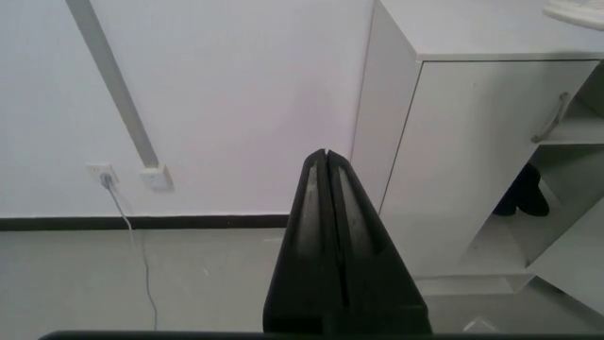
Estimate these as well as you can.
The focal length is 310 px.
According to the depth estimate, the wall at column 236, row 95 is 63.8 centimeters from the camera.
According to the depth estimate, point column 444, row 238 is 61.6 centimeters from the camera.
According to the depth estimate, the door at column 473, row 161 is 46.2 centimeters from the camera.
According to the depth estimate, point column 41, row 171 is 76.0 centimeters from the camera.
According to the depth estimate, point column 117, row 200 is 84.1 centimeters from the camera.
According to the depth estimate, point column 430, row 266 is 70.9 centimeters from the camera.
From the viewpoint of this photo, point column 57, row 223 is 88.5 centimeters away.
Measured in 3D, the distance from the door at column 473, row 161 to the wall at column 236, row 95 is 45.7 centimeters.
